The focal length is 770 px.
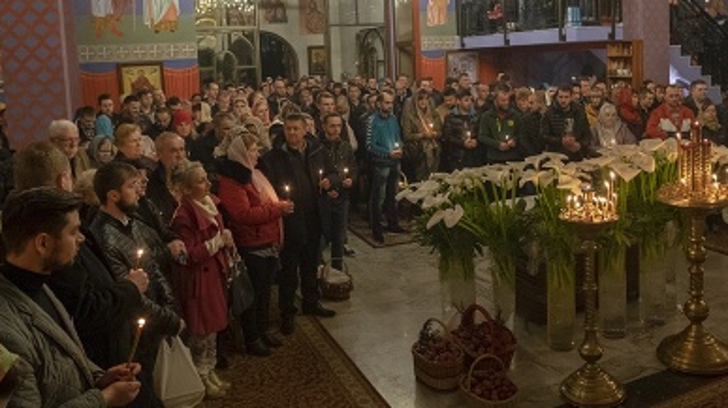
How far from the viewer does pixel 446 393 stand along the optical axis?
5.18 m

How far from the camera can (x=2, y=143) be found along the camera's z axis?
26.7 feet

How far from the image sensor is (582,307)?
642 centimetres

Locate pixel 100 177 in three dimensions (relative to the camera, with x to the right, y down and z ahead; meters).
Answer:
(-1.33, -0.14, 4.05)

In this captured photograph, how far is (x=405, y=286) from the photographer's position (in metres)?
7.62

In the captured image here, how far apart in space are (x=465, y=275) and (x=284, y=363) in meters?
1.54

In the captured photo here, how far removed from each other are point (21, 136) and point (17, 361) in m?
7.03

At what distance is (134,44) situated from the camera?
14752mm

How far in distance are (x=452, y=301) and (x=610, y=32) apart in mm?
8556

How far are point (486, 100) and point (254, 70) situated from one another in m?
9.39

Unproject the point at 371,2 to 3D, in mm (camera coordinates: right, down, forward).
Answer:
(205, -5049, 19269)

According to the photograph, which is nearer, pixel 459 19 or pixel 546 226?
pixel 546 226

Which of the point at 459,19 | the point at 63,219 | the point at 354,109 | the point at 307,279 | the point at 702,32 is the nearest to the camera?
the point at 63,219

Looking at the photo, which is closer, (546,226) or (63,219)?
(63,219)

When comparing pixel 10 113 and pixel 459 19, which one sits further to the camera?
pixel 459 19

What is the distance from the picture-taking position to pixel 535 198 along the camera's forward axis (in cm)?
637

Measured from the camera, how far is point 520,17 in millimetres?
14757

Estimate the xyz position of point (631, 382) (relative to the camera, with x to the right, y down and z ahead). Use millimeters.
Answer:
(1833, 1226, 5189)

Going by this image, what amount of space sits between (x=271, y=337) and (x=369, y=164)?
12.4 feet

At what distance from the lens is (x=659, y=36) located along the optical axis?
41.9ft

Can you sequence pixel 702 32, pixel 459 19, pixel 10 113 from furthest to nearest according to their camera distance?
pixel 459 19 > pixel 702 32 > pixel 10 113

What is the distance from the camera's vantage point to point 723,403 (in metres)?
4.76

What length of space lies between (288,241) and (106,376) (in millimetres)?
3677
